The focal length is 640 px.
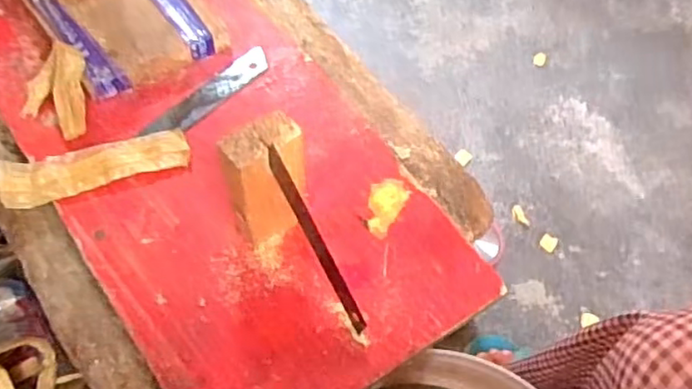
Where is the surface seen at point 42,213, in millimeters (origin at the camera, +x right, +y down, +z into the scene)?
(-159, 10, 350)

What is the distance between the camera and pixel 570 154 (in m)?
0.94

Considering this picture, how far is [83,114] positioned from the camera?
371 millimetres

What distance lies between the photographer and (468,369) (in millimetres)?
523

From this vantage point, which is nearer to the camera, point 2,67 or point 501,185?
point 2,67

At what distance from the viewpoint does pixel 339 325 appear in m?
0.32

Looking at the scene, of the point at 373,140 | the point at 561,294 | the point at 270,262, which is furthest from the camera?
the point at 561,294

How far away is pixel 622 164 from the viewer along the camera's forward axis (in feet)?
3.06

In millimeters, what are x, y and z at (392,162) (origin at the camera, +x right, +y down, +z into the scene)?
(27, -18, 373)

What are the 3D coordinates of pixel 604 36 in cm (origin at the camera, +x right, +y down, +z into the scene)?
(43.5, -26.5, 107.1)

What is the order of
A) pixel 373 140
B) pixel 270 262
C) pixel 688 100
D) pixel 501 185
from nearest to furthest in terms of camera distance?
pixel 270 262, pixel 373 140, pixel 501 185, pixel 688 100

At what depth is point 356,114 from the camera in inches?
15.35

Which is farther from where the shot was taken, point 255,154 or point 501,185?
point 501,185

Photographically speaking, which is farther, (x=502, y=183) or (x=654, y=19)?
(x=654, y=19)

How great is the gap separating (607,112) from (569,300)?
13.23 inches

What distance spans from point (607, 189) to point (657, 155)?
0.11 metres

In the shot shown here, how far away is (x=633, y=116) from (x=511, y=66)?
0.20 m

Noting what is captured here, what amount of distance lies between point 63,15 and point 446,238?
26.0 cm

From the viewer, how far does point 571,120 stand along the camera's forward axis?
0.97m

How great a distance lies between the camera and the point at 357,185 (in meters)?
0.36

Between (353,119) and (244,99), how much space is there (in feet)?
0.22

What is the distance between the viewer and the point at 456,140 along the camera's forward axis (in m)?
0.94

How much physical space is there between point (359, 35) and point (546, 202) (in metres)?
0.40
